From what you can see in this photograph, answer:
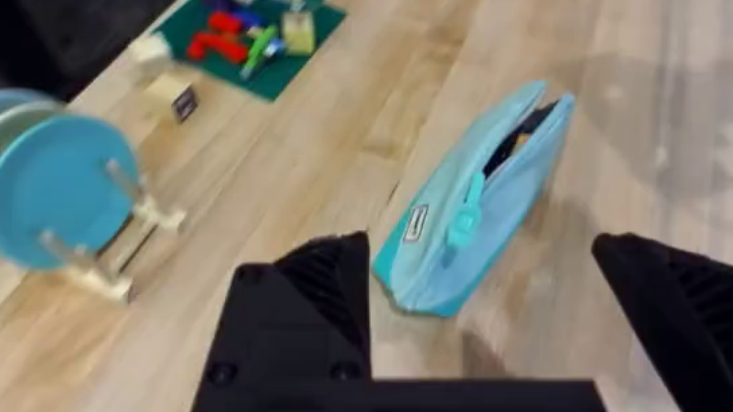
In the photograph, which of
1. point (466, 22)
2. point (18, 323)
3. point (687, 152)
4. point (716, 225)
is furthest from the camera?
point (466, 22)

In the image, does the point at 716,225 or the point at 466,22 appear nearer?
the point at 716,225

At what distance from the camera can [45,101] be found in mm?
337

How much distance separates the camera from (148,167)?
43.9cm

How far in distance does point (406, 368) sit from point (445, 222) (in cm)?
12.2

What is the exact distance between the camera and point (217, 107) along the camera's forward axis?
480mm

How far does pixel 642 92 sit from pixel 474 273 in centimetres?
32.5

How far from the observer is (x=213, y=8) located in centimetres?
53.6

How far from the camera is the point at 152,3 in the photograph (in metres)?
1.894

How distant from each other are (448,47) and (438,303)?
0.313m

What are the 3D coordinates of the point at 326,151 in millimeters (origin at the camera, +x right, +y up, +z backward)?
(-37, 51, -463)

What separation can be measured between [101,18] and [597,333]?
199.8cm

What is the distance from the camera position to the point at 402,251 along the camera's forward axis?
37.7 cm

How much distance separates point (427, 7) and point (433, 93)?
138 millimetres

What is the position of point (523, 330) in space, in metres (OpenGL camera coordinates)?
(0.125, -0.099, -0.390)

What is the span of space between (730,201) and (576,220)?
165 millimetres

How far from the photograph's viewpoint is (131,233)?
402 mm

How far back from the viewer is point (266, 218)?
42.2cm

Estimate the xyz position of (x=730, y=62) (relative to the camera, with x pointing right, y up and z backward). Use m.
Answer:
(0.432, 0.170, -0.577)

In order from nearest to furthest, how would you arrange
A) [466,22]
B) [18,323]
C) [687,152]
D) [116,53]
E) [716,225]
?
[18,323]
[716,225]
[687,152]
[466,22]
[116,53]

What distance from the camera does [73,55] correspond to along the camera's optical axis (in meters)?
1.693

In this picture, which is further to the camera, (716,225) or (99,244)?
(716,225)
